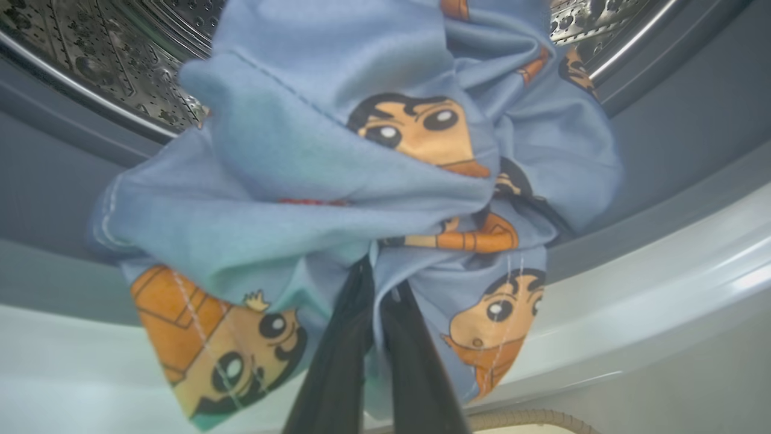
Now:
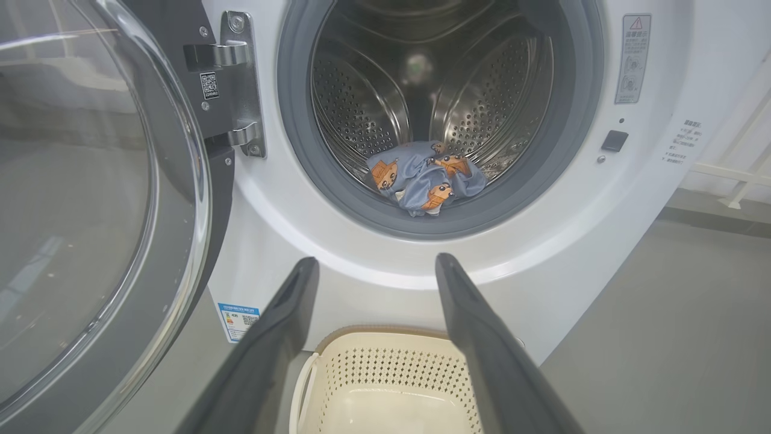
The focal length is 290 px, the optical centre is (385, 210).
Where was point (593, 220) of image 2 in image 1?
out of view
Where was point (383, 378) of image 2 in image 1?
out of view
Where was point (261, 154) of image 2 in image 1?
out of view
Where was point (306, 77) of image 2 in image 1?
out of view
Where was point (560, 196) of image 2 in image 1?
out of view
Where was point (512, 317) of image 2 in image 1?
[651, 378]
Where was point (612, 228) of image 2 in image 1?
out of view
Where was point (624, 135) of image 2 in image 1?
out of view
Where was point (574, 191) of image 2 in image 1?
out of view
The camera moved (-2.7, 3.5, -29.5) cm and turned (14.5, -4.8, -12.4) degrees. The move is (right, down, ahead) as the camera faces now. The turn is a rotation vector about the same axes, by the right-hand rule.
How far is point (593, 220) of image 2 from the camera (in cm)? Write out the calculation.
In image 1: out of view, so can't triangulate
Depth ≈ 33.7 cm
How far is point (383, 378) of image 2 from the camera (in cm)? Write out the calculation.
In image 1: out of view, so can't triangulate
Depth ≈ 47.7 cm
